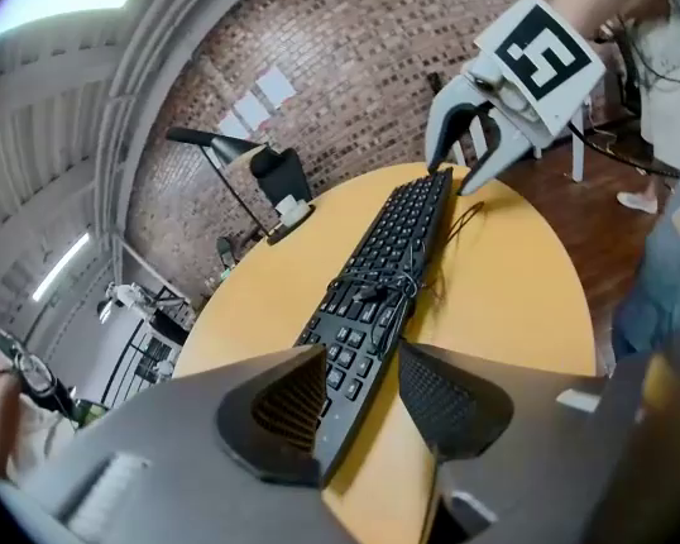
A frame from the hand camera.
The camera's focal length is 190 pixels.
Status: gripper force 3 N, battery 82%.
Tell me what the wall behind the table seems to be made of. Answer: The wall seems to be made of brick.
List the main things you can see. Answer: I can see a keyboard with a cable on a round table, a desk lamp, gripper jaws, a white gripper with a black-and-white marker, and some people in the background.
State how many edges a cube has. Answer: 12 edges
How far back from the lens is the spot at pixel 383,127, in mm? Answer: 1251 mm
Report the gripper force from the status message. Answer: The gripper force is 3 N.
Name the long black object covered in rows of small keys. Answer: It is a computer keyboard.
